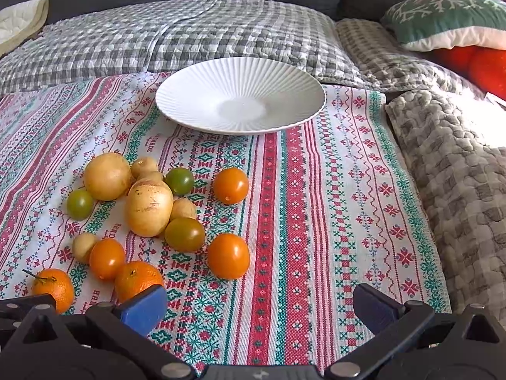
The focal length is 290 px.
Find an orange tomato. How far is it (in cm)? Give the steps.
Pixel: (228, 252)
Endpoints: (228, 233), (228, 279)
Span in the image = 279 - 233 = 46 px
Real span: about 3.3 cm
Distance = focal length * real span / span in the image = 290 * 3.3 / 46 = 20.8 cm
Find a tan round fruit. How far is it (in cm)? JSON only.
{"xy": [107, 177], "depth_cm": 24.4}
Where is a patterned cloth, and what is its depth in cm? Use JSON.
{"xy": [331, 216], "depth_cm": 25.8}
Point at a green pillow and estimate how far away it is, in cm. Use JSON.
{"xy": [447, 19], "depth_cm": 33.6}
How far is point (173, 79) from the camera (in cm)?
34.5
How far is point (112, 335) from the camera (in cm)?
6.7
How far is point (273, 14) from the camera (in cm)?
58.7
